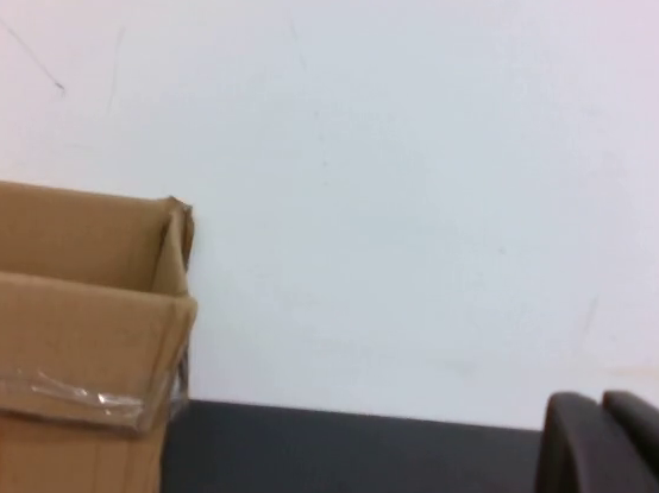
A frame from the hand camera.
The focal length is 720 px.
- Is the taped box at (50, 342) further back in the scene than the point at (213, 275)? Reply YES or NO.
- NO
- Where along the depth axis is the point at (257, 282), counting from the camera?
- Roughly 61.9 centimeters from the viewpoint.
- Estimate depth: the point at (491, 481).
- 61.4 centimeters from the camera.
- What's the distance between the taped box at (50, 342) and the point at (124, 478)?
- Best guess: 10.8 centimeters.
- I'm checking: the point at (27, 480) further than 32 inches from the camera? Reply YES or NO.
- NO
